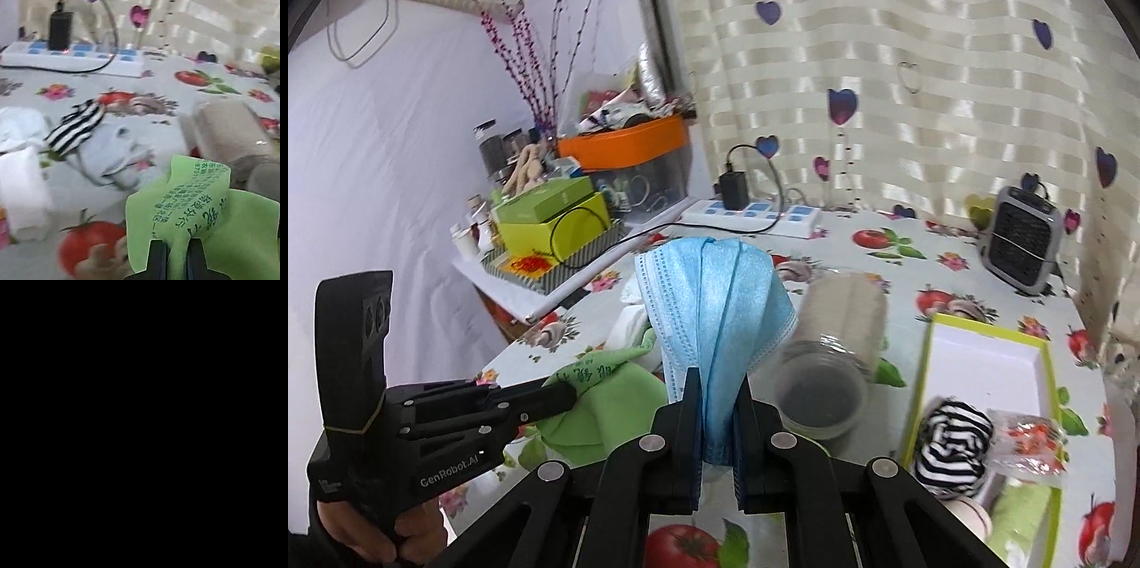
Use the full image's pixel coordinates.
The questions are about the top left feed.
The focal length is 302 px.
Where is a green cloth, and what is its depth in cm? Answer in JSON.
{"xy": [202, 225], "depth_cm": 12.6}
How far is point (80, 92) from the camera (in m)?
0.425
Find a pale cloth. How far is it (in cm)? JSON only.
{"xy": [114, 152], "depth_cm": 27.0}
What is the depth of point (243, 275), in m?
0.129
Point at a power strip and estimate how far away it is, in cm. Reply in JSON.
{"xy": [75, 59], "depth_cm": 46.7}
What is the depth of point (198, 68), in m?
0.607
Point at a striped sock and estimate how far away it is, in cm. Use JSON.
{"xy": [75, 132], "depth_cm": 26.4}
